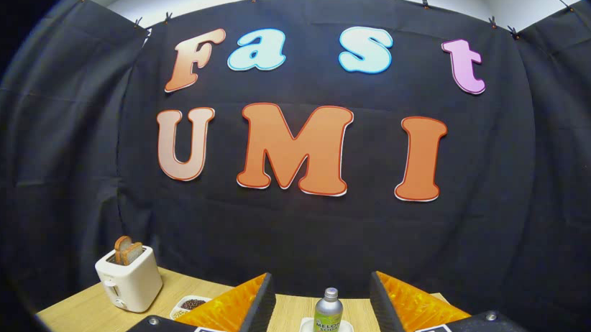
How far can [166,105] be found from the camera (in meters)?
0.881

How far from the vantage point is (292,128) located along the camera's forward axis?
76.8 centimetres

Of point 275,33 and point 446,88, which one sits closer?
point 446,88

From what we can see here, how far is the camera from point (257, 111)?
78.8cm

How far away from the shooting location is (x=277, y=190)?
79.0 cm

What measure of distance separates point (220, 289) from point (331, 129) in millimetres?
726

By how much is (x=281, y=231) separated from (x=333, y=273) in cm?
26.3

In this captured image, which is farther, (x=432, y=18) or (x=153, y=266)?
(x=432, y=18)

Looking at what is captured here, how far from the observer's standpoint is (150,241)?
956 millimetres

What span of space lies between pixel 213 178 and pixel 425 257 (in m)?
0.846

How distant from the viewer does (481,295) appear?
1.858 feet

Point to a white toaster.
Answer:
(131,278)

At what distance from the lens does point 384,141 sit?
0.707m

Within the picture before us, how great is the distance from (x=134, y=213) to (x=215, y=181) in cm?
52.6

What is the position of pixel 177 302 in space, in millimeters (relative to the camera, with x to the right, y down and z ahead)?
(-382, 466, 543)

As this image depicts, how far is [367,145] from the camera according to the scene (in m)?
0.719

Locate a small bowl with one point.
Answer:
[189, 305]

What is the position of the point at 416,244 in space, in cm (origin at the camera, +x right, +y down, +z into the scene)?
(41.6, 31.2, 69.7)
